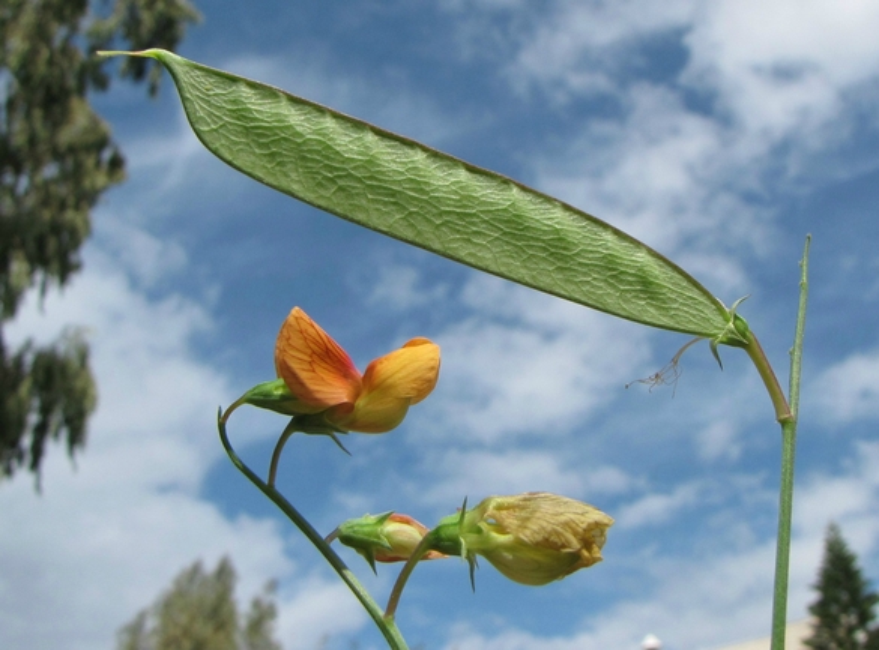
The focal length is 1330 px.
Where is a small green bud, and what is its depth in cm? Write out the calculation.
Pixel: (383, 538)
Opposite edges: (334, 533), (444, 554)
Span in the image = sqrt((444 - 334)^2 + (554 - 533)^2) = 112 px
Actual span ≈ 1.1 cm
Depth = focal length * actual span / span in the image = 1330 * 1.1 / 112 = 13.1 cm
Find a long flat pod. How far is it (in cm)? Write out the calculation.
Pixel: (437, 198)
Opposite edges: (135, 54), (726, 325)
Span in the image = sqrt((726 - 135)^2 + (325 - 54)^2) = 650 px
Actual span ≈ 5.2 cm
Depth = focal length * actual span / span in the image = 1330 * 5.2 / 650 = 10.6 cm
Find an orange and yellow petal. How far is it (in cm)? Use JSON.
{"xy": [314, 365], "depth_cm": 12.2}
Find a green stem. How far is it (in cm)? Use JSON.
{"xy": [406, 575], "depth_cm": 11.6}
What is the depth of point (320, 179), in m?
0.105
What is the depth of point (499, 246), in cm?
10.5
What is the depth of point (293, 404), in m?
0.124
